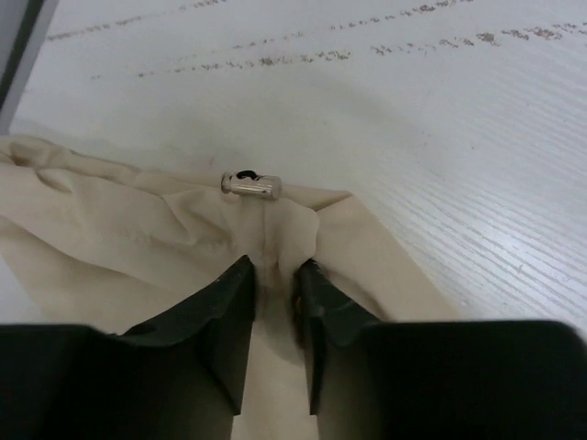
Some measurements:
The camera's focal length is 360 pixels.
What's the spatial distance between point [133, 33] and the trousers at [138, 230]? Roughly is fine. 108mm
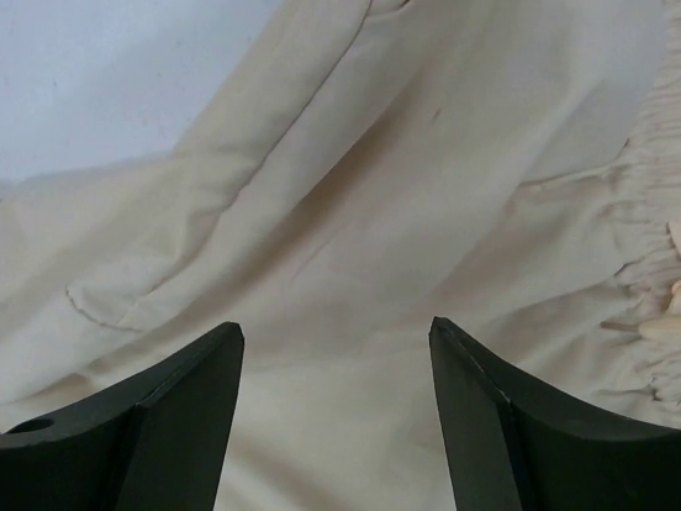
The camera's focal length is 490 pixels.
What's the spatial distance between point [73, 189] and point [62, 435]? Roughly is fine. 279mm
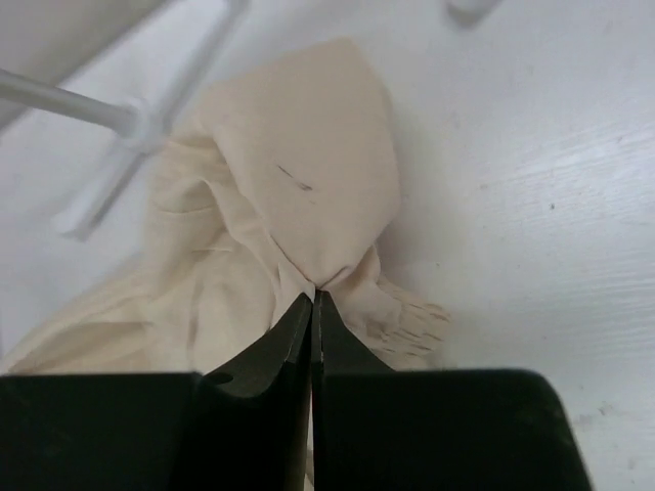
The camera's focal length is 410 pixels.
What's the spatial distance between the cloth at [297, 174] and point [527, 180]? Roughly is fine. 164mm
